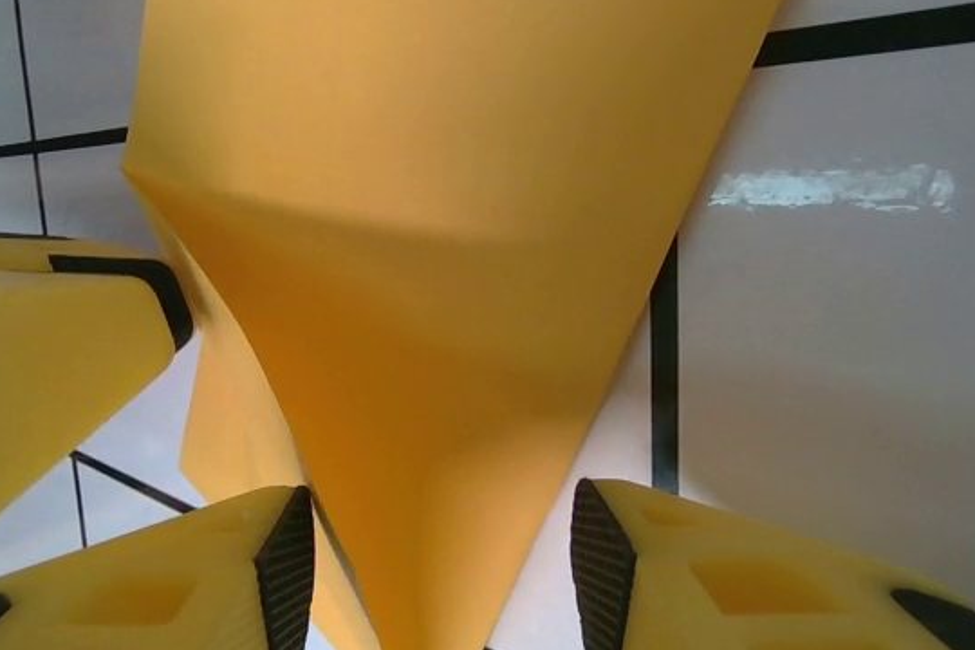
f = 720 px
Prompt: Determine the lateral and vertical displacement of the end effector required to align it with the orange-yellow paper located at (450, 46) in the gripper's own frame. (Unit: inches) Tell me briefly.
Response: I'd say 0.0 inches right and 2.1 inches up.

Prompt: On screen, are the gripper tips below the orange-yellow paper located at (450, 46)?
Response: Yes.

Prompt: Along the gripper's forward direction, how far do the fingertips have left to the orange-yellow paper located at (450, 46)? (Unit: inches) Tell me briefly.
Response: It's 1.7 inches.

